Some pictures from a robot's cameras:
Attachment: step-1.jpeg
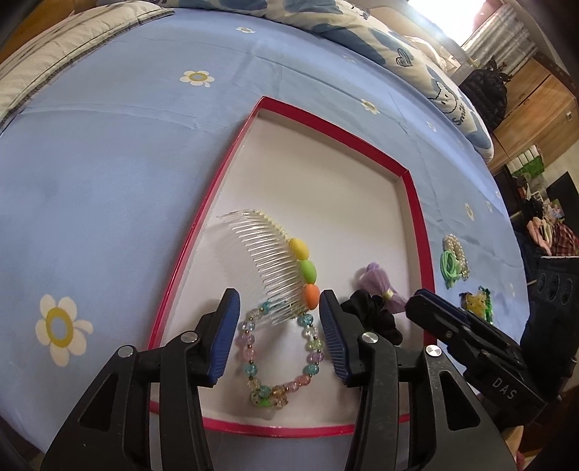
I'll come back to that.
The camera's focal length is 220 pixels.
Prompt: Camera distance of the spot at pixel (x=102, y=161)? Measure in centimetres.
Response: Approx. 13.7 cm.

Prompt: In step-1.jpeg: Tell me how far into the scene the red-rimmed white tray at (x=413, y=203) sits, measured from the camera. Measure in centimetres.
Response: Approx. 23.4 cm.

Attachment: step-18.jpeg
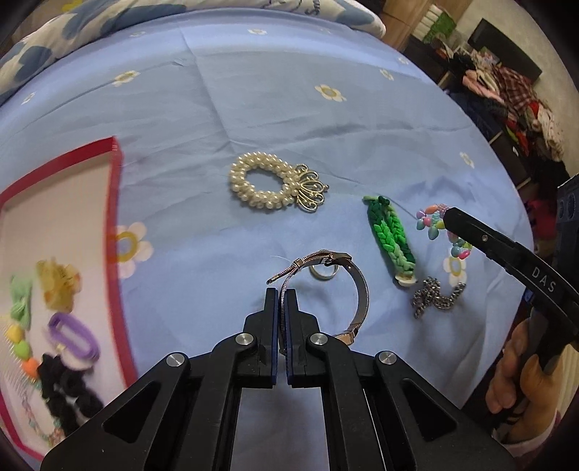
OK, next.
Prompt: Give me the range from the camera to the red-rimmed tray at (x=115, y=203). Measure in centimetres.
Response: Approx. 14.4 cm.

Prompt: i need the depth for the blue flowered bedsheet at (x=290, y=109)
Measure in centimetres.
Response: Approx. 24.3 cm.

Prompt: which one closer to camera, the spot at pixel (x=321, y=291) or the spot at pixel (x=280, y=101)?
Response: The spot at pixel (x=321, y=291).

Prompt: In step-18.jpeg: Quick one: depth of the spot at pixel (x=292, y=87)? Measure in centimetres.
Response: Approx. 26.7 cm.

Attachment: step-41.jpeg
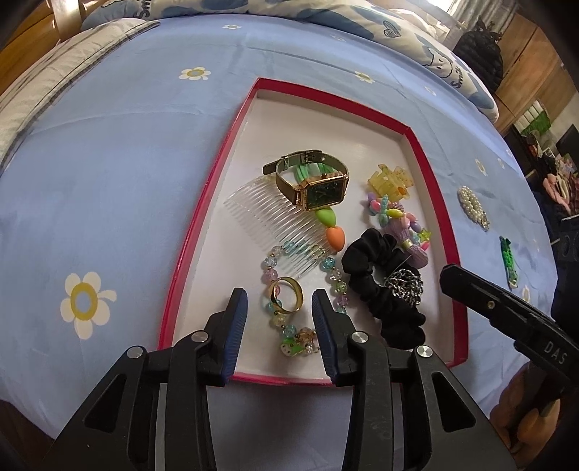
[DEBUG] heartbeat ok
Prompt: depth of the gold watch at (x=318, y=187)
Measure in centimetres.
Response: Approx. 13.9 cm.

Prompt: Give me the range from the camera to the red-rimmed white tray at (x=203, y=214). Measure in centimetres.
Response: Approx. 13.0 cm.

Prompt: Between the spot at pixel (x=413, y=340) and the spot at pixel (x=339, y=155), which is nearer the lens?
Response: The spot at pixel (x=413, y=340).

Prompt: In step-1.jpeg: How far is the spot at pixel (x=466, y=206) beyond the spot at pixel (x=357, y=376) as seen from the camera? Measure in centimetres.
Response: Approx. 31.5 cm.

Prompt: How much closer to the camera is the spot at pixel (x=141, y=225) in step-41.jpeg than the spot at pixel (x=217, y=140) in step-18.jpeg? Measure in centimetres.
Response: 6.4 cm.

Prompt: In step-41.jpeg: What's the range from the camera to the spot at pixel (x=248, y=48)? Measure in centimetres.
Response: Approx. 29.8 cm.

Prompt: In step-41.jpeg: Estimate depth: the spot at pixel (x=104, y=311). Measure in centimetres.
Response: Approx. 10.3 cm.

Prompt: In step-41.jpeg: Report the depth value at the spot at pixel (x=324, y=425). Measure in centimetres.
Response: Approx. 10.1 cm.

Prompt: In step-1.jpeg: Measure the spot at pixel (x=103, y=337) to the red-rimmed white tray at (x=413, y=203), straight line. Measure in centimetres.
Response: Approx. 31.9 cm.

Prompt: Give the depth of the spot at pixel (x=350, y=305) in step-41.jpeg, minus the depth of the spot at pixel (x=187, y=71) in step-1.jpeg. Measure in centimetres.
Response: -8.2 cm.

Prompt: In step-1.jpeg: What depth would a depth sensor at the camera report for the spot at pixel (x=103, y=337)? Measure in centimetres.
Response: Approx. 9.3 cm.

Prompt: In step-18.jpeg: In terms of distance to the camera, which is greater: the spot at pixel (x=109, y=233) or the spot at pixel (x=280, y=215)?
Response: The spot at pixel (x=280, y=215).

